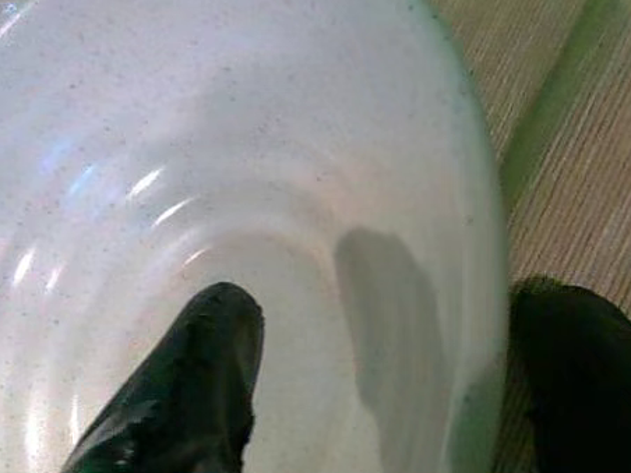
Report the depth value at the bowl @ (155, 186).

approx. 15.8 centimeters

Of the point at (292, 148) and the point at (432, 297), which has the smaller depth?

the point at (432, 297)

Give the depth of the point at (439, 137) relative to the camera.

approx. 7.7 centimeters

